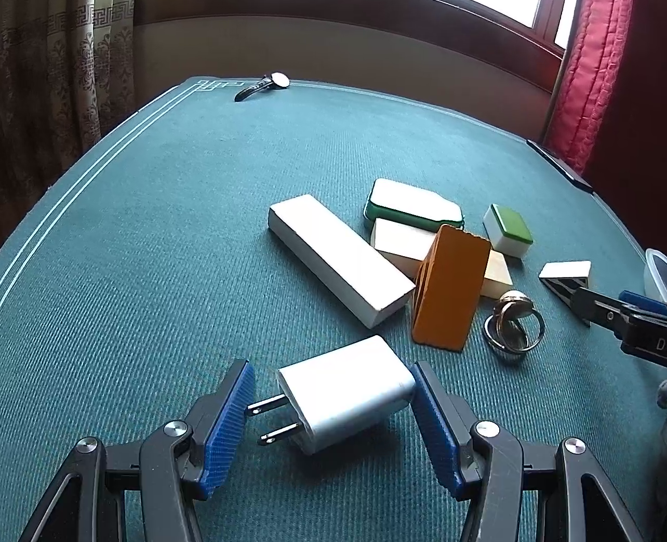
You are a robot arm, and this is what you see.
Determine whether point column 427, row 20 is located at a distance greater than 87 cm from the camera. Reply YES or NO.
NO
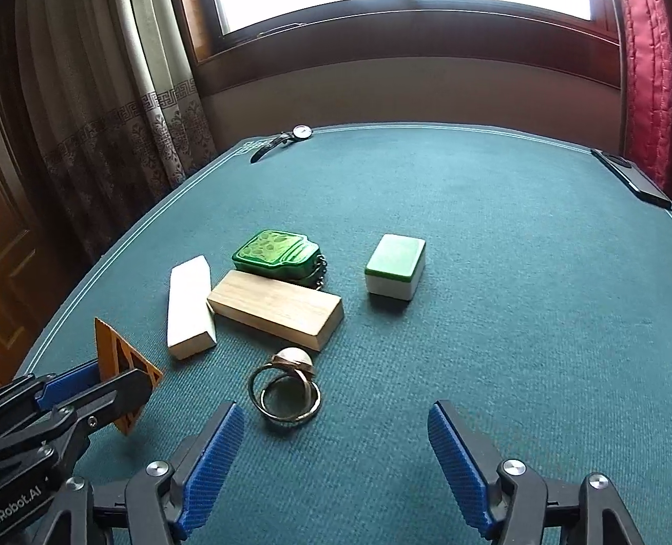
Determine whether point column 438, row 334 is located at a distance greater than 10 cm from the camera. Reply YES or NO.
YES
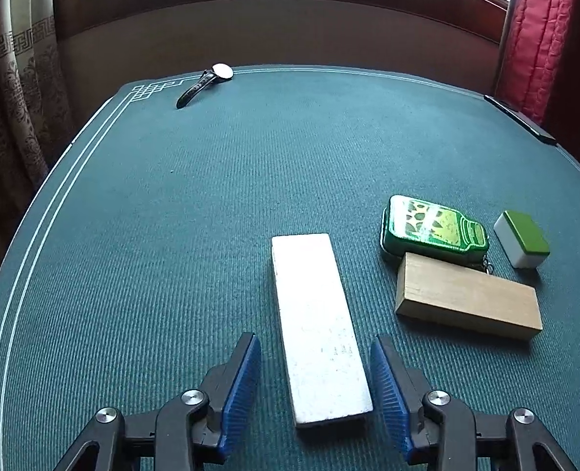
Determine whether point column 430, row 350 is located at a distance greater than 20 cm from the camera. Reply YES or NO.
NO
